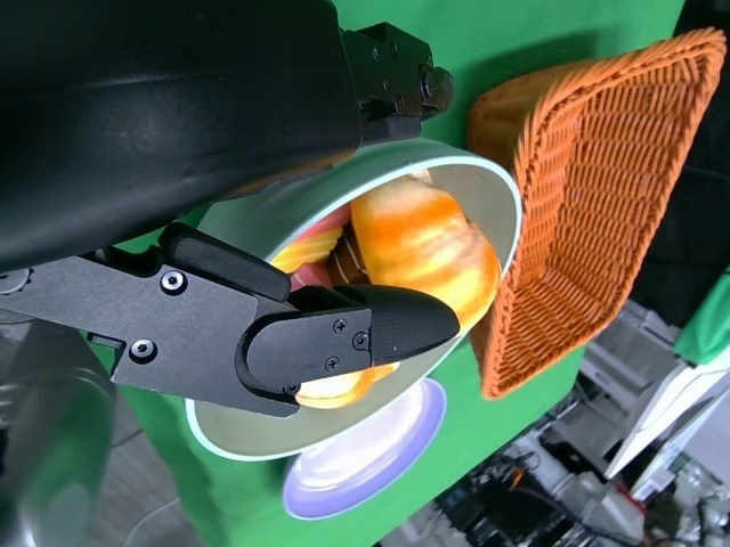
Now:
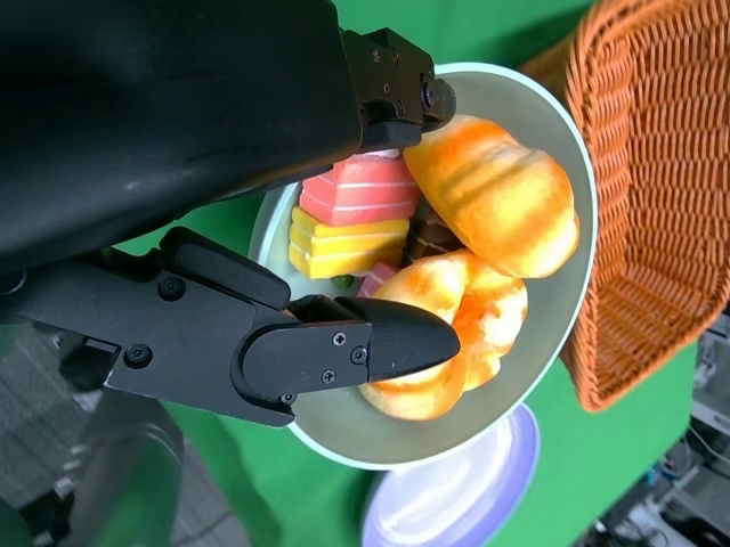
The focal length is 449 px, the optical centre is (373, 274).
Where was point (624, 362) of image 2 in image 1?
[525, 358]
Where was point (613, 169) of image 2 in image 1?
[549, 189]
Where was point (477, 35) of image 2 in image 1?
[447, 62]
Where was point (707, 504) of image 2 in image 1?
[577, 432]
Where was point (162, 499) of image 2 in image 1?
[96, 439]
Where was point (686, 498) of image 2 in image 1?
[561, 426]
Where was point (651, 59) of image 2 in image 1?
[601, 99]
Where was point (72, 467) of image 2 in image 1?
[2, 406]
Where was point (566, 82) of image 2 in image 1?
[517, 143]
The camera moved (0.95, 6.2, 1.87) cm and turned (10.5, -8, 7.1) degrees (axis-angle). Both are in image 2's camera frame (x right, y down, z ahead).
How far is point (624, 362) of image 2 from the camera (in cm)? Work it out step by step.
Match in image 1: (525, 358)
Lens distortion: small
Without the rotation = (525, 358) rotated by (-10.5, 8, -7.1) degrees = (625, 429)
Parallax in y = 429 − 362 = 67 px
Pixels from centre = 429 − 274 = 155 px
Depth = (focal length × move down − pixels from centre × move ahead) ÷ parallax = (449 × 6.2 − 155 × 1.87) ÷ 67 = (2783.8 − 289.85) ÷ 67 = 2493.95 ÷ 67 = 37.2 cm
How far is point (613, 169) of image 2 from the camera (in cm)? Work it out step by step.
Match in image 1: (549, 189)
Lens distortion: small
Without the rotation = (549, 189) rotated by (-10.5, 8, -7.1) degrees = (613, 244)
Parallax in y = 244 − 169 = 75 px
Pixels from centre = 244 − 274 = -30 px
Depth = (focal length × move down − pixels from centre × move ahead) ÷ parallax = (449 × 6.2 − (-30) × 1.87) ÷ 75 = (2783.8 − (-56.1)) ÷ 75 = 2839.9 ÷ 75 = 37.9 cm
